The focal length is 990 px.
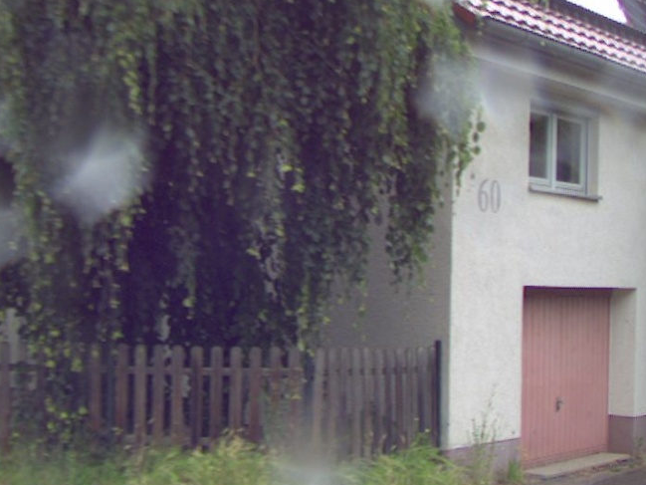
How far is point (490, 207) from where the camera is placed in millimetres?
9752

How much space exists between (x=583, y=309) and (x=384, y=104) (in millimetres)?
5735

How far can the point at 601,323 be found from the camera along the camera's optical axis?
12.0 meters

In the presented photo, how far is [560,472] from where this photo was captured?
1058 cm

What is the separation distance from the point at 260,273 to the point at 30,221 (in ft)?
6.20

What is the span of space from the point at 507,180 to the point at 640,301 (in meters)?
3.18

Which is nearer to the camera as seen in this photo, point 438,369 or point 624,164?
point 438,369

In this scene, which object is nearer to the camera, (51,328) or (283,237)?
(283,237)

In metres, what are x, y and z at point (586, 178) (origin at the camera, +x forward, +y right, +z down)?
(11.45, 2.85, -0.66)

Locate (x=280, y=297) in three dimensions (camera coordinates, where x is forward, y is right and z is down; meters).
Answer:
(8.78, -0.39, 0.47)

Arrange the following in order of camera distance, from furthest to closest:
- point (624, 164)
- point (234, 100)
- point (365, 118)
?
point (624, 164), point (365, 118), point (234, 100)

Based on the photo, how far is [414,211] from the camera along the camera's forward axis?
783cm

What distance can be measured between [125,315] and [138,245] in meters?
0.71

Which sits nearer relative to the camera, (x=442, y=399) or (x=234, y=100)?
(x=234, y=100)

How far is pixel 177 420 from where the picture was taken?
8015 mm

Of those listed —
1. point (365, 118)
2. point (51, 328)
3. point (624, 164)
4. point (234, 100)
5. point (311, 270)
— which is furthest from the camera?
point (624, 164)

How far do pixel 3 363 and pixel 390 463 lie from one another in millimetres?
3353

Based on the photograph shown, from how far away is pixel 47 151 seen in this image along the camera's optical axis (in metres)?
6.62

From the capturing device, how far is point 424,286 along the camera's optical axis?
31.2ft

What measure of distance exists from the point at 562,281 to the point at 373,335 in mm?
2264

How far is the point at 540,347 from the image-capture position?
10982 mm

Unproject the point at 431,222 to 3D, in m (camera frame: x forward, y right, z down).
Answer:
(9.48, 0.99, -0.17)

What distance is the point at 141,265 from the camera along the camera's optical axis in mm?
7886
